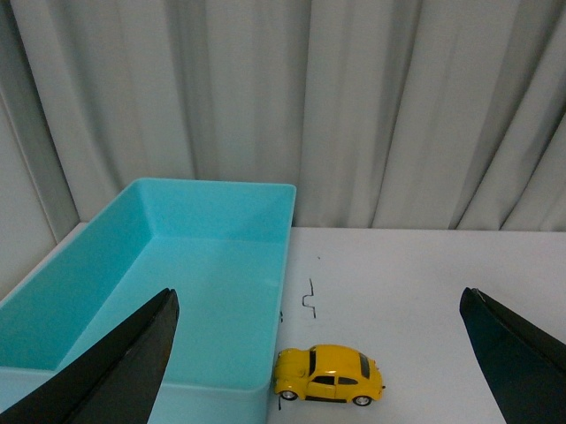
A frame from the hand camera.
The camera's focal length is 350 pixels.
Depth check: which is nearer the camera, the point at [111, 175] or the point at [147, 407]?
the point at [147, 407]
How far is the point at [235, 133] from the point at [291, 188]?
11.0 centimetres
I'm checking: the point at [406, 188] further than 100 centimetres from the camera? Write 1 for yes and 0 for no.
0
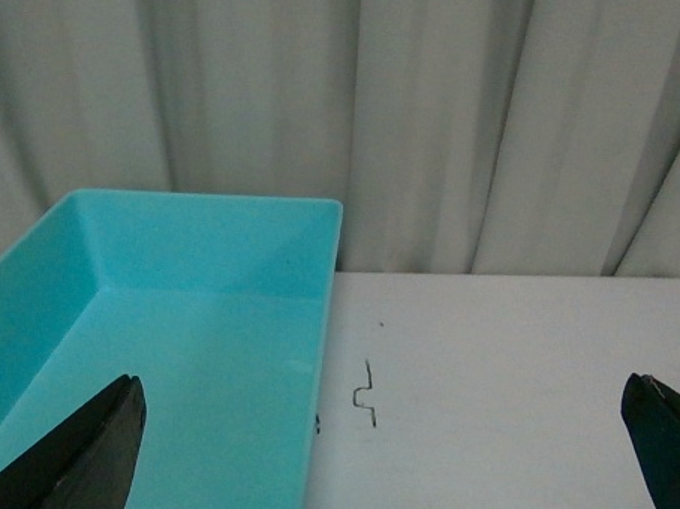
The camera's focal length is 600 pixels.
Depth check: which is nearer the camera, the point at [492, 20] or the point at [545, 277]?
the point at [492, 20]
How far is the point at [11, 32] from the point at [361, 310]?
37.2 centimetres
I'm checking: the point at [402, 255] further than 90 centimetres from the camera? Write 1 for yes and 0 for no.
0
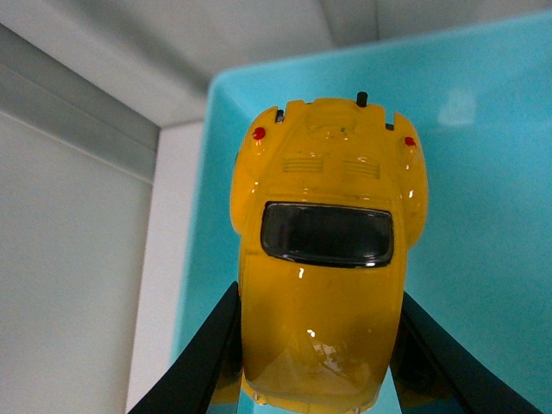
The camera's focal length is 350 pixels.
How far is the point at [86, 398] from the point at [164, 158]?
25.3 centimetres
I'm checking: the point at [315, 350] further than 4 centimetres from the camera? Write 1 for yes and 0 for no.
1
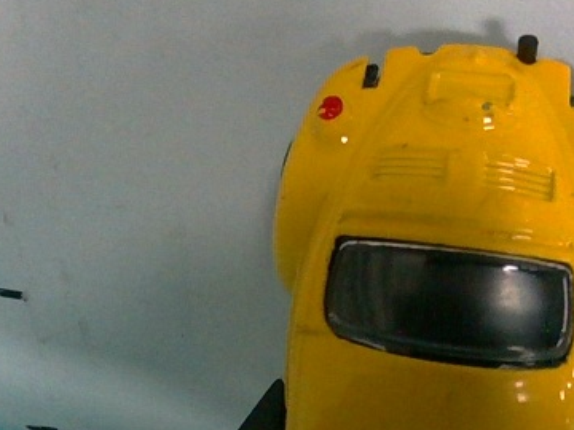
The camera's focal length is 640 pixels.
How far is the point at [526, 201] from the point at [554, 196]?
0.4 centimetres
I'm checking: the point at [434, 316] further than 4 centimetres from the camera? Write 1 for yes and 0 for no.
1
